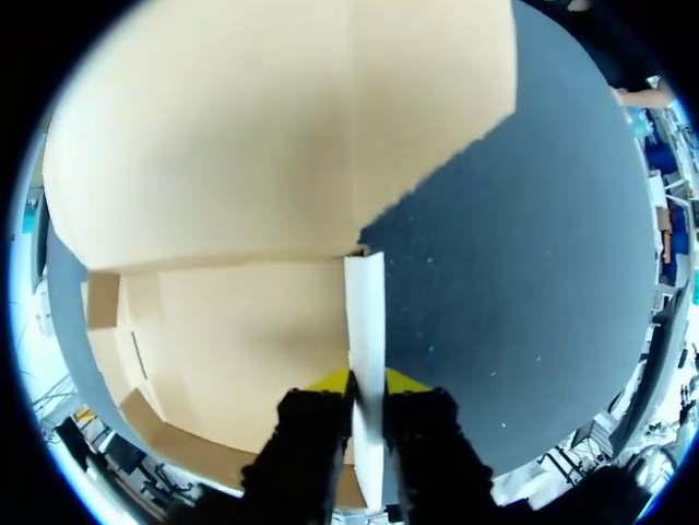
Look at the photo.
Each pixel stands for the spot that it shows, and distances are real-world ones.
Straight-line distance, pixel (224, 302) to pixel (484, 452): 22 centimetres.
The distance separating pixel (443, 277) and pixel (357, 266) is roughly 5 centimetres.
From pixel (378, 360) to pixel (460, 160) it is 11 centimetres.
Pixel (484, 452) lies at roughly 13 centimetres from the camera.
